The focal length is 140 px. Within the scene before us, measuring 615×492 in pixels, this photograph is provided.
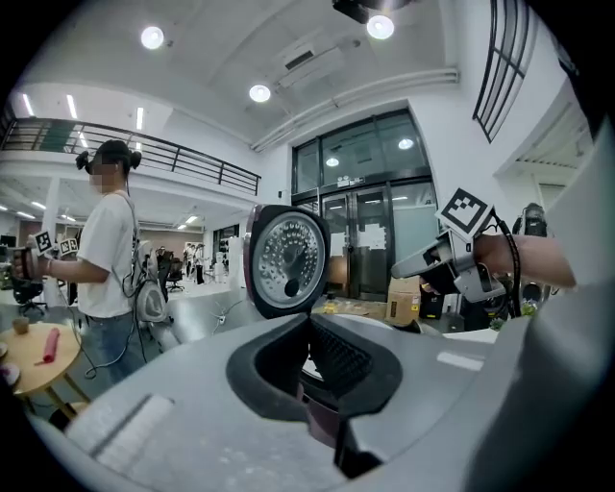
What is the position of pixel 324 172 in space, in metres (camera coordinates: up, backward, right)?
(1.965, -3.708, 0.512)

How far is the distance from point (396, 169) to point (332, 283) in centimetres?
298.6

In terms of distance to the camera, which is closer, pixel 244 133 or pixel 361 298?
pixel 361 298

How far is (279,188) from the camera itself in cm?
411.8

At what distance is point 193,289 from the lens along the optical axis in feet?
12.91

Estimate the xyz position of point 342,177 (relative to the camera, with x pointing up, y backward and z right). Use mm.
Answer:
(1600, -3222, 881)

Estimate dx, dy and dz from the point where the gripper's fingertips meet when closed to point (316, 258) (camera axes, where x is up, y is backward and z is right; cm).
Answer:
(1.1, -30.1, 2.4)

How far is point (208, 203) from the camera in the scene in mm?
3352

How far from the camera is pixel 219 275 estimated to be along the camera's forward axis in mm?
5499

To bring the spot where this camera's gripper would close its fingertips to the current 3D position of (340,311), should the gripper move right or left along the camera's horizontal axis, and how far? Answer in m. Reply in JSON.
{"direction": "right", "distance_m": 0.620}

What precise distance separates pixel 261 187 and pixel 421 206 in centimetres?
450.2

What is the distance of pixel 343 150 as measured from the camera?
132.84 inches

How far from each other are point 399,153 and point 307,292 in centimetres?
368.6

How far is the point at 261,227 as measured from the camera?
0.828 feet

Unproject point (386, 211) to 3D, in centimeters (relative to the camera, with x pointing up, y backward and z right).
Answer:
(67.1, -273.4, 167.7)

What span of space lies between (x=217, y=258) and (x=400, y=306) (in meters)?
6.71

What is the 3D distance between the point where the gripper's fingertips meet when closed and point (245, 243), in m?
0.18

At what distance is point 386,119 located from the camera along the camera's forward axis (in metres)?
2.65

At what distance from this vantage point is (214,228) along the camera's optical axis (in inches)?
264.38

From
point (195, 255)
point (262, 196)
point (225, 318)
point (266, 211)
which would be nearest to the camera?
point (266, 211)

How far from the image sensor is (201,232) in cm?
708.3

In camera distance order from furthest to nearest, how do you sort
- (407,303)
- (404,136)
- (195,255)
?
(195,255) > (404,136) > (407,303)

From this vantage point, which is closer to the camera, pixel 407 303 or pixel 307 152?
pixel 407 303

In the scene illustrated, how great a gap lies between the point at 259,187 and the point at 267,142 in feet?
5.06

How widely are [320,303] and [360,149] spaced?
374.1 cm

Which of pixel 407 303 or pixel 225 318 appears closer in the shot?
pixel 407 303

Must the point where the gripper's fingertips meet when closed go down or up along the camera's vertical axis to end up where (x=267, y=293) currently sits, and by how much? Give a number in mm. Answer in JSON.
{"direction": "down", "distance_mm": 48}
